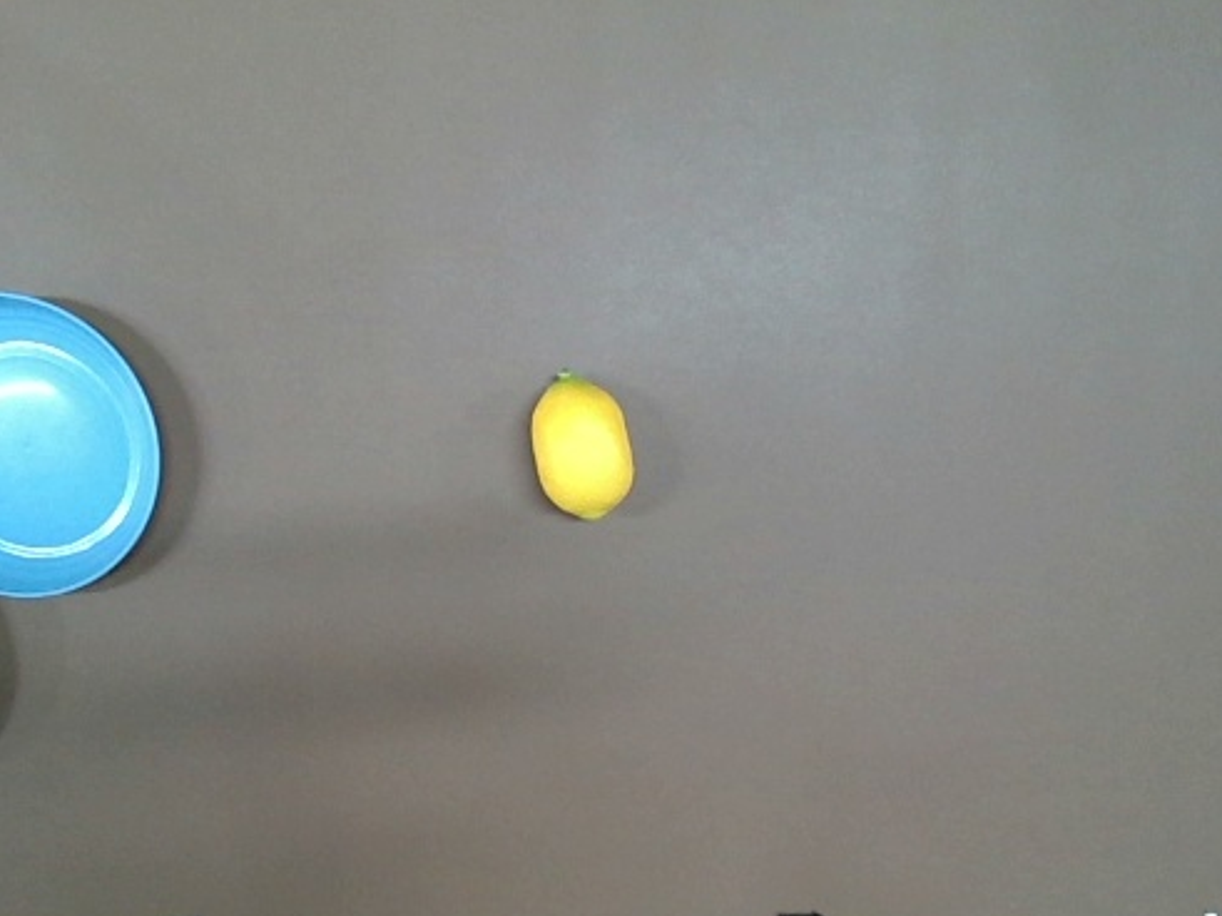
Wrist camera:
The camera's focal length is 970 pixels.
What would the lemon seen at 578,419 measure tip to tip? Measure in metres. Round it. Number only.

0.09

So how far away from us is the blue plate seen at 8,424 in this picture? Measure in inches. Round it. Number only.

25

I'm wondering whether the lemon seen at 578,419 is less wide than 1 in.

no

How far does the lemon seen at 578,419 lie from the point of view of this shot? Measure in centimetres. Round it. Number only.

57

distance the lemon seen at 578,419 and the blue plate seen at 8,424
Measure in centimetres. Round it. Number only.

38

